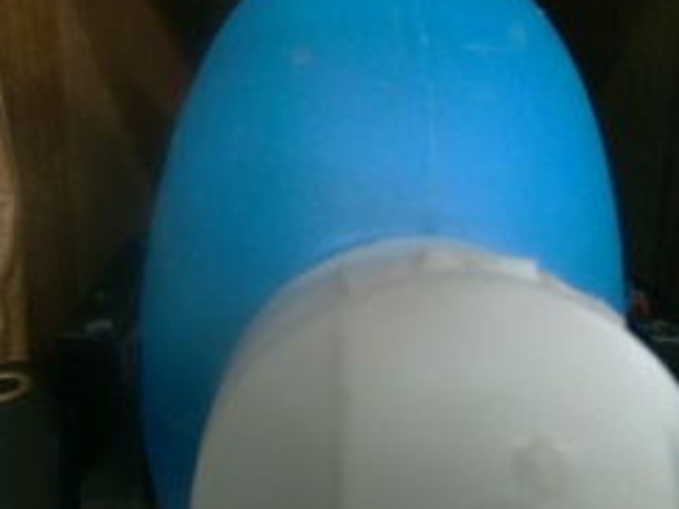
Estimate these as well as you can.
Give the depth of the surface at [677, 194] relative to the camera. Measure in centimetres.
Estimated at 9.2 cm.
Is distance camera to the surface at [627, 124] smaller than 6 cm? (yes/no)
no
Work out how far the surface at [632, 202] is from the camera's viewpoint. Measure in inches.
About 3.9 in.
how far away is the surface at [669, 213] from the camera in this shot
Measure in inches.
Its depth is about 3.4 in.
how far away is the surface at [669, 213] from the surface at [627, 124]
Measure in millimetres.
Straight line: 27 mm.
